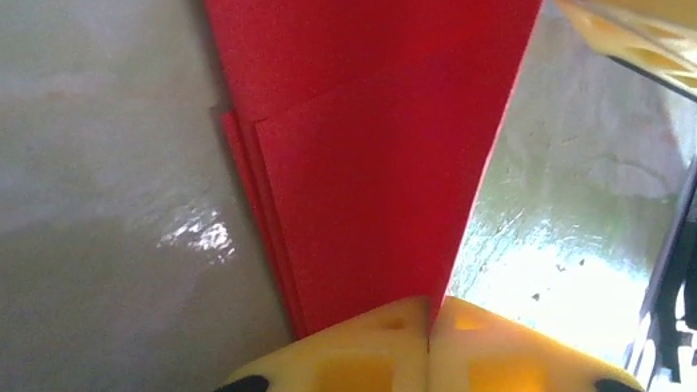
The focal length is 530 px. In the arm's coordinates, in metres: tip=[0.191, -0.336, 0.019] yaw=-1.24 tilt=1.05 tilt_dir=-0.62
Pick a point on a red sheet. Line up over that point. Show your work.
Red sheet: pixel (384, 8)
Spot straight below the gripper: (406, 286)
Error right in the image ≈ -0.007 m
Error up in the image ≈ 0.051 m
Image right, in the arm's axes = (cos(yaw), sin(yaw)) = (cos(-1.24), sin(-1.24)) = (0.325, -0.946)
Image up, in the arm's axes = (-sin(yaw), cos(yaw)) = (0.946, 0.325)
Move = error right × image right + error up × image up = -0.007 × (0.325, -0.946) + 0.051 × (0.946, 0.325) = (0.046, 0.023) m
Goal = tip + move = (0.191, -0.336) + (0.046, 0.023) = (0.237, -0.313) m
Distance to move = √(0.046² + 0.023²) = 0.051 m
Lined up before moving (within 0.02 m)? 0.051 ≥ 0.02, so no
